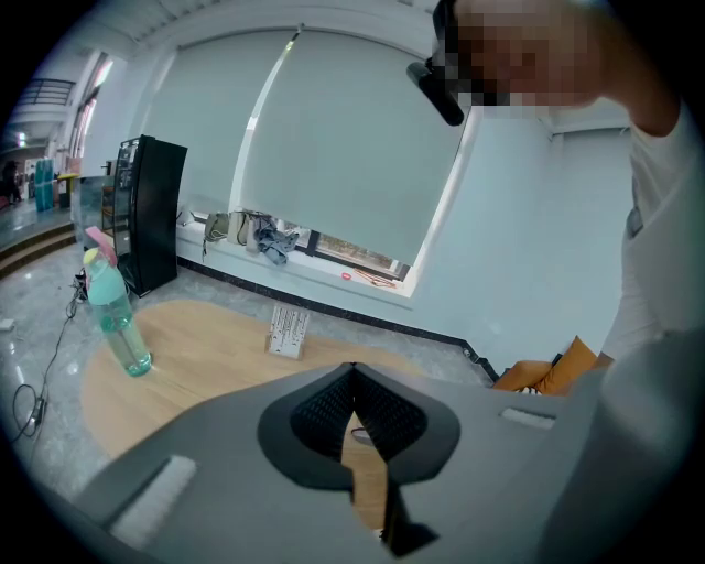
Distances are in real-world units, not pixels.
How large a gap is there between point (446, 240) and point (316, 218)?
42.78 inches

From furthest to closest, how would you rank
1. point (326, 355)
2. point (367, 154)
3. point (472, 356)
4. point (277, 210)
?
point (472, 356)
point (277, 210)
point (367, 154)
point (326, 355)

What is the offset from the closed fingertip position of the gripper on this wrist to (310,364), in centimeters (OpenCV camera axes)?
(-12.3, 18.0, 32.0)

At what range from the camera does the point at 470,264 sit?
1.305 meters

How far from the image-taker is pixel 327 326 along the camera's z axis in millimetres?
1332

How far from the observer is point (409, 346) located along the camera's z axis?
1.439m

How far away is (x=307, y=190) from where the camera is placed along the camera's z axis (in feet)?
4.058

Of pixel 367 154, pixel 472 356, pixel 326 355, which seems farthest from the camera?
pixel 472 356

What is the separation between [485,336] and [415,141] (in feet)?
7.028

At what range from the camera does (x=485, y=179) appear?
39.95 inches

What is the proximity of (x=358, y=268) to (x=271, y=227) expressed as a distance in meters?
0.846

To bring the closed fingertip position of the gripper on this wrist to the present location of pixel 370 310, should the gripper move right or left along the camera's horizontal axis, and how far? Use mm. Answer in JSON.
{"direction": "right", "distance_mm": 165}

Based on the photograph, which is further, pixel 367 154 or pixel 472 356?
pixel 472 356

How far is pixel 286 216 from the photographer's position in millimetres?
1323

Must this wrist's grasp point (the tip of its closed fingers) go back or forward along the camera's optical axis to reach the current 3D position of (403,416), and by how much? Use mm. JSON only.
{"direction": "back", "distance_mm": 46}

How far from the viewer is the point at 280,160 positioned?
3.718ft

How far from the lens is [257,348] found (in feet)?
1.334

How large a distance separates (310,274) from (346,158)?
978 mm

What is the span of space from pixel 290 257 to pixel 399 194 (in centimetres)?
103.0

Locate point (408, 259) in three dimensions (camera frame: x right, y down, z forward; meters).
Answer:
(0.515, -0.195, 1.453)

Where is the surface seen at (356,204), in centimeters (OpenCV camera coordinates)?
(4.2, -62.4, 128.0)

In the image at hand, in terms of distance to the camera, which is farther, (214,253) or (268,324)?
(214,253)

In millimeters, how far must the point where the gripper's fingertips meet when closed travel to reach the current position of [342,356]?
432

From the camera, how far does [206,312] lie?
0.434 metres

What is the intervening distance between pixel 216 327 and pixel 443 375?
1.612 metres

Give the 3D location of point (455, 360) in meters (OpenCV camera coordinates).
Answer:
(1.062, 0.816, 1.437)

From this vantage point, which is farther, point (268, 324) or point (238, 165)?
point (238, 165)
